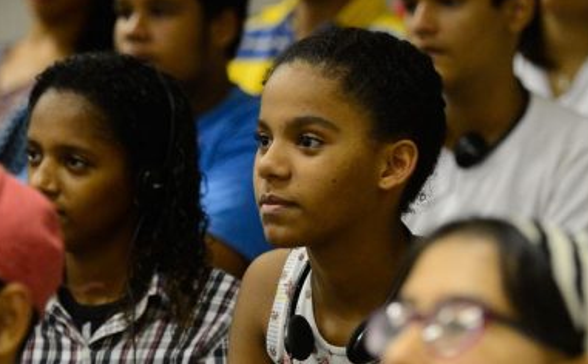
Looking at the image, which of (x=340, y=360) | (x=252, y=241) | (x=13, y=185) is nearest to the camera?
(x=13, y=185)

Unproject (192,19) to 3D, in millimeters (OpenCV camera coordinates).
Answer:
(-246, -393, 7746)

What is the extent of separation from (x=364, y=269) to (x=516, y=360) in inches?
76.9

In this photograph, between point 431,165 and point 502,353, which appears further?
point 431,165

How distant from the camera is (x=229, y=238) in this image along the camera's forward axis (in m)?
6.76

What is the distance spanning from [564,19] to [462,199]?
69.0 inches

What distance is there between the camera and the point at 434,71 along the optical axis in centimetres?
574

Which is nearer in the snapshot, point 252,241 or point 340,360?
point 340,360

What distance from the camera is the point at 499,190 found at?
6.92 metres

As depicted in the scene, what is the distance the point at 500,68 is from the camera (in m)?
7.19

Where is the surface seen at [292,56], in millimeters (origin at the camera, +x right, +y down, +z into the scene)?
(-3, -220, 5615)

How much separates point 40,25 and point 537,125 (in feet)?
8.69

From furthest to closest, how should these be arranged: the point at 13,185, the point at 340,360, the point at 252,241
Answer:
the point at 252,241, the point at 340,360, the point at 13,185

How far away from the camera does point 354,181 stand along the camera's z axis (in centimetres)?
539

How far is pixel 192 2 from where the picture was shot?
778cm

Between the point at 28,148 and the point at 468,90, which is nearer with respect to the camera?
the point at 28,148

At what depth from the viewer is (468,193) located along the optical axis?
6932mm

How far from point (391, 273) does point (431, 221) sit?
4.95 feet

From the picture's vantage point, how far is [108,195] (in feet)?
19.1

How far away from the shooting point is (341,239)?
211 inches

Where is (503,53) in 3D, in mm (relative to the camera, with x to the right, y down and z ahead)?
(476, -292, 7276)

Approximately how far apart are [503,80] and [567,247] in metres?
3.63

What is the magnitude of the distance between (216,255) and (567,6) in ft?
7.05
